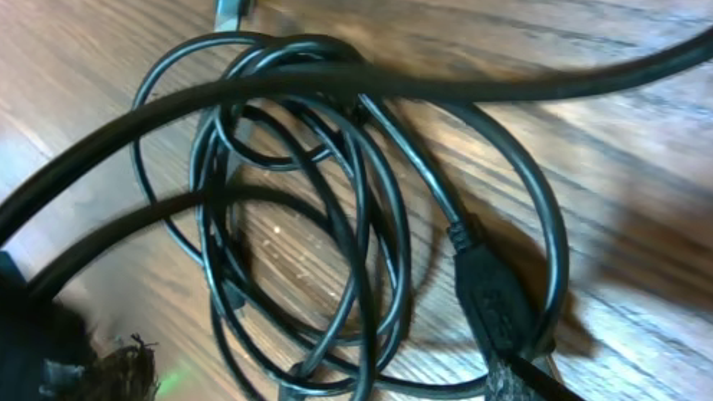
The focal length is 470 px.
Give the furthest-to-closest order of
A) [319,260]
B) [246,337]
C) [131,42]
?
[131,42] > [246,337] > [319,260]

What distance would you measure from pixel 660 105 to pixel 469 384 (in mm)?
87

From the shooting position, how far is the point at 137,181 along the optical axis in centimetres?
25.1

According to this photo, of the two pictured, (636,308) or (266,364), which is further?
(266,364)

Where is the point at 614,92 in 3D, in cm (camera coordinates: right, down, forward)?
(5.1, -2.1, 9.5)

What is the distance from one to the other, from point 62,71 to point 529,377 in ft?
1.021

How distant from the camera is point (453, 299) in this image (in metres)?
0.136

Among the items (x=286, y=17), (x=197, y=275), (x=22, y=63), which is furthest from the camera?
(x=22, y=63)

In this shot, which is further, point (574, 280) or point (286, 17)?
point (286, 17)

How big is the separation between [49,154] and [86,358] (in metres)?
0.328

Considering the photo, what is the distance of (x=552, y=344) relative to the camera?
115mm

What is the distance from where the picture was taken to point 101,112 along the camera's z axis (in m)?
0.257

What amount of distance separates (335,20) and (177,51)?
6.9 centimetres

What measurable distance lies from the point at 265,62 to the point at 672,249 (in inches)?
4.29

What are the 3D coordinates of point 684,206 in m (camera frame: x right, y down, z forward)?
(0.063, 0.001, 0.094)

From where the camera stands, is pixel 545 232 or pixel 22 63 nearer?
pixel 545 232

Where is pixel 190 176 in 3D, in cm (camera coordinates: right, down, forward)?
(-6.4, -0.9, 17.6)

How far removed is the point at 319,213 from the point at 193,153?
0.054 metres

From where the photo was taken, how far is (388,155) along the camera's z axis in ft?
0.446

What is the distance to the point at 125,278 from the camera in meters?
0.309

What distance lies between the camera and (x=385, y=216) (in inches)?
5.57

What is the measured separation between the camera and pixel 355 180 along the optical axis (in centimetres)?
13.8

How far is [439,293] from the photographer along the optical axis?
13.8cm
